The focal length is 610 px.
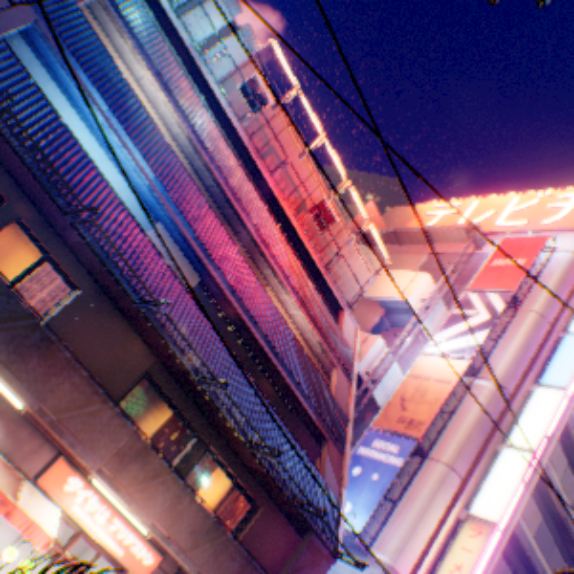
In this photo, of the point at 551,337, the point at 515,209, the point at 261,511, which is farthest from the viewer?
the point at 515,209

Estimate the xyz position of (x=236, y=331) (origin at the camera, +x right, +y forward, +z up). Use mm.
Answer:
(-1594, 19712, -1451)

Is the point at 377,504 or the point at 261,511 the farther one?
the point at 377,504

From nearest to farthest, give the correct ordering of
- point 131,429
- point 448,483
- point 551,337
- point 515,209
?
point 131,429
point 448,483
point 551,337
point 515,209

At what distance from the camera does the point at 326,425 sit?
21.1 metres

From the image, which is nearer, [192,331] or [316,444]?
[192,331]

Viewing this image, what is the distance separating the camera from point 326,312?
24795 mm

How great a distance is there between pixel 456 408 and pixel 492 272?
8282mm

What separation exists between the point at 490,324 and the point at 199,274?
49.2 feet

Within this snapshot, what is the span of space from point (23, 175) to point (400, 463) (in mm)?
17338

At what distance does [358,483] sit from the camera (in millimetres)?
24167

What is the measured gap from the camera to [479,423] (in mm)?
25050

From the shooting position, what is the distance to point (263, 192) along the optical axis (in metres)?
25.2

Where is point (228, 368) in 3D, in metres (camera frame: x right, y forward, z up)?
(-1.56, 16.73, -2.22)

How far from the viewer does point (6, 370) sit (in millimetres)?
12458

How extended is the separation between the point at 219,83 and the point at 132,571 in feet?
53.9

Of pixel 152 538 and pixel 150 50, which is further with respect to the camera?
pixel 150 50

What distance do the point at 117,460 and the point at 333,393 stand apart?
34.4ft

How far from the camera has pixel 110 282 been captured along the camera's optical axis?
47.3ft

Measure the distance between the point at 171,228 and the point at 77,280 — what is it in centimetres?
397

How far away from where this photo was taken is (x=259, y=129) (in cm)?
2514

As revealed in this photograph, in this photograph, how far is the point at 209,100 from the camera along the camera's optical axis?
23.4m

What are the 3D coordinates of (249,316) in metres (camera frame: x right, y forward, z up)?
(-1.12, 18.90, -0.92)
